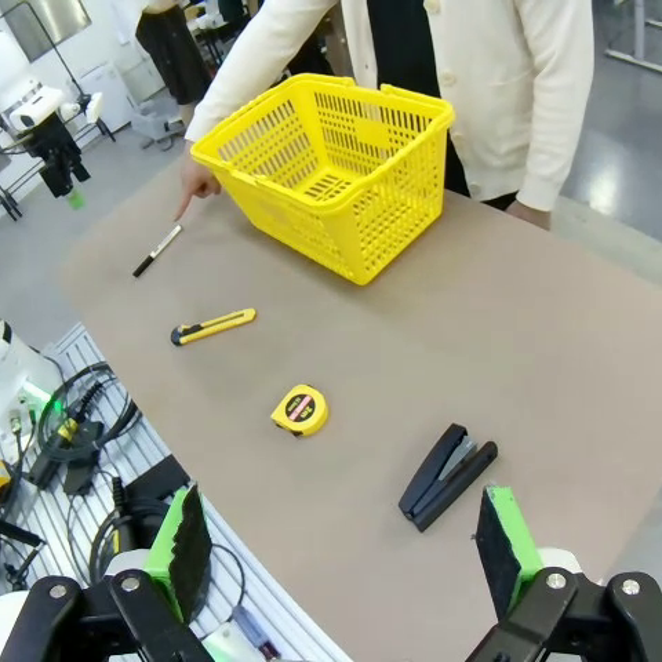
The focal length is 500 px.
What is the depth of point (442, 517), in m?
0.50
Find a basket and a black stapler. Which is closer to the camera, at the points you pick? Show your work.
Basket: pixel (331, 164), depth: about 89.4 cm
Black stapler: pixel (454, 462), depth: about 51.2 cm
Depths: 51.2 < 89.4
Answer: black stapler
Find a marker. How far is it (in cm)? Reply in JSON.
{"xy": [178, 228], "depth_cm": 94.7}
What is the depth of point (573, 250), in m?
0.65
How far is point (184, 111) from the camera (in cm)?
235.7
